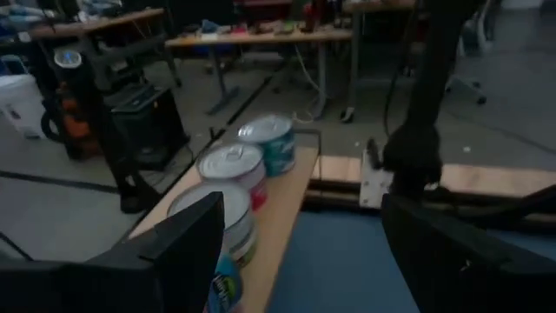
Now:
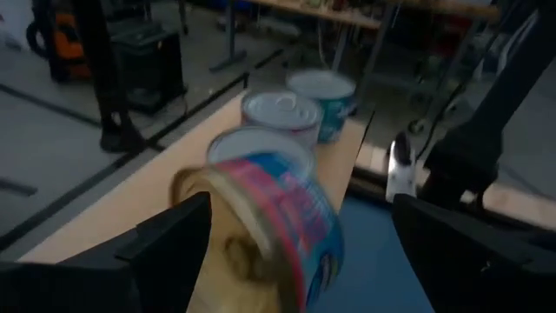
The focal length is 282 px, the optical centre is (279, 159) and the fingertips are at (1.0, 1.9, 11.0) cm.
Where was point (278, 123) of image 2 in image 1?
[226, 173]
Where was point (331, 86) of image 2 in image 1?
[273, 128]
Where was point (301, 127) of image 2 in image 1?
[243, 173]
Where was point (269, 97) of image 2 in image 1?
[220, 153]
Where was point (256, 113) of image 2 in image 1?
[209, 170]
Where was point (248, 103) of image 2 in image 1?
[202, 164]
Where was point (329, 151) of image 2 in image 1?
[285, 181]
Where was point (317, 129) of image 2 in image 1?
[261, 169]
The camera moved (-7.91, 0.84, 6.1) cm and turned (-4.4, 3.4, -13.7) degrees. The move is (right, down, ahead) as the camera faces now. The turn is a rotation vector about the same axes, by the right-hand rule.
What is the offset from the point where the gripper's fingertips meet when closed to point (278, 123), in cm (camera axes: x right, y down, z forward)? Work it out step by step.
Match in image 1: (226, 173)
Lens distortion: small
Corrected for the turn = (226, 173) rotated by (4.4, -3.4, 13.7) degrees = (209, 136)
Parallax in x = 209 - 278 = -69 px
Pixels from centre = 209 - 279 = -70 px
Depth = (focal length * move right - pixels from centre * move ahead) / parallax = (282 * (-7.91) - (-70) * 6.1) / (-69) = (-2230.62 - (-427)) / (-69) = -1803.62 / (-69) = 26.1 cm
Right of the camera = (x - centre x) * depth / focal length = (278 - 279) * 26.1 / 282 = -0.1 cm
Down from the camera = (y - centre y) * depth / focal length = (123 - 159) * 26.1 / 282 = -3.3 cm
From the fingertips = (right, down, depth) - fingertips = (-0.1, -3.3, 26.1) - (1.0, 1.9, 11.0) = (-1.1, -5.2, 15.1) cm
Is that point where the fingertips would close? no
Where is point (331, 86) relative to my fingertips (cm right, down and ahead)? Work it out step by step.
Match in image 1: (273, 128)
Lens distortion: small
Corrected for the turn = (273, 128) rotated by (4.4, -3.4, 13.7) degrees = (266, 103)
Parallax in x = 266 - 331 = -65 px
Pixels from centre = 266 - 279 = -13 px
Depth = (focal length * move right - pixels from centre * move ahead) / parallax = (282 * (-7.91) - (-13) * 6.1) / (-65) = (-2230.62 - (-79.3)) / (-65) = -2151.32 / (-65) = 33.1 cm
Right of the camera = (x - centre x) * depth / focal length = (331 - 279) * 33.1 / 282 = 6.1 cm
Down from the camera = (y - centre y) * depth / focal length = (86 - 159) * 33.1 / 282 = -8.6 cm
From the fingertips = (right, down, depth) - fingertips = (6.1, -8.6, 33.1) - (1.0, 1.9, 11.0) = (5.1, -10.5, 22.1) cm
Is that point where the fingertips would close? no
